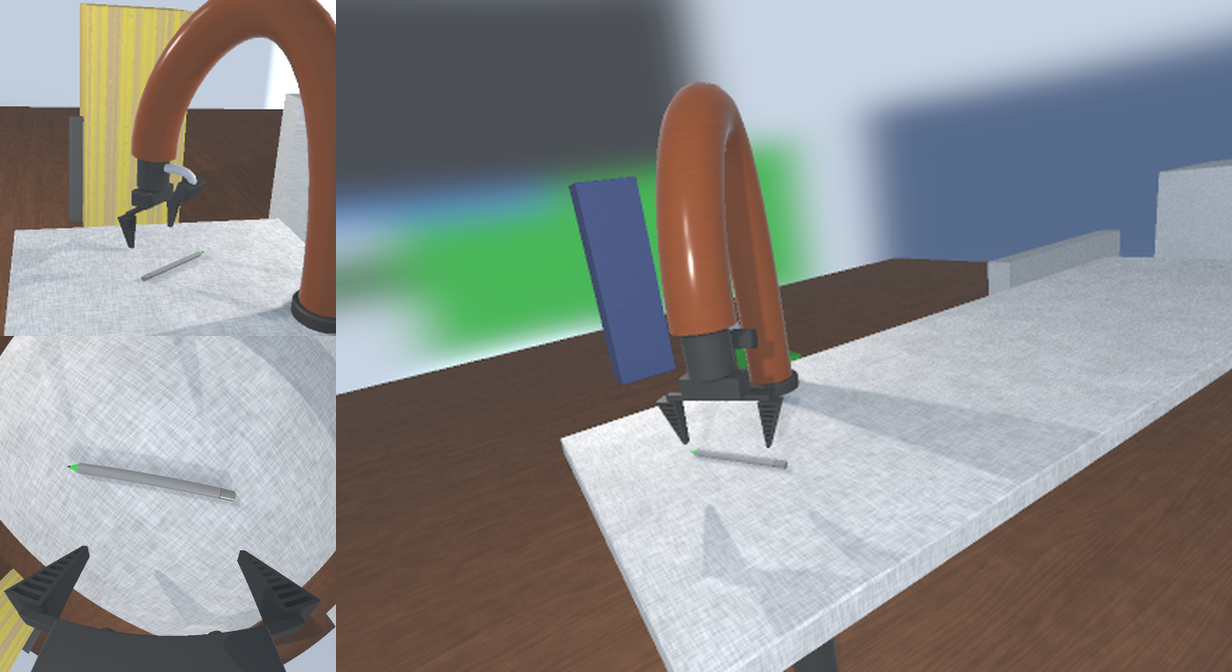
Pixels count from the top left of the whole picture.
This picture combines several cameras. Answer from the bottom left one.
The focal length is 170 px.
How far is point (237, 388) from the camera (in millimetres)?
113

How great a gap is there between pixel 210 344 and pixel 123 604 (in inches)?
11.16

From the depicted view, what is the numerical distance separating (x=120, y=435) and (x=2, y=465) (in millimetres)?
150

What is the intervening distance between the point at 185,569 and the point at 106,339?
9.11 inches

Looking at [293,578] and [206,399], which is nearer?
[206,399]

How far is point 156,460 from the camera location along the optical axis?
13.2 centimetres

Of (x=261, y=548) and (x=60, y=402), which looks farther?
(x=261, y=548)

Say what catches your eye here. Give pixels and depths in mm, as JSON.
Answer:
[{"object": "pen", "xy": [154, 480], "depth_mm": 128}]

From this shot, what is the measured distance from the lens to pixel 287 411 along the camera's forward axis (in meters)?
0.117

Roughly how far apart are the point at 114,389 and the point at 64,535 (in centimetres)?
14.3

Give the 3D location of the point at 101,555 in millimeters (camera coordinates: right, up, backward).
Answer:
(-65, -52, -159)

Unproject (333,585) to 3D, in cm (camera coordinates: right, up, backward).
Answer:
(190.3, -92.1, -117.9)

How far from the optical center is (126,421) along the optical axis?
12.2 cm

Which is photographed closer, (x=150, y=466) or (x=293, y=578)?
(x=150, y=466)

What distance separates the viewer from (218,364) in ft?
0.350

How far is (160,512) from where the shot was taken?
0.475 feet

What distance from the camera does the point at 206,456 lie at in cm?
13.1

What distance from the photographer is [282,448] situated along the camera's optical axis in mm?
127
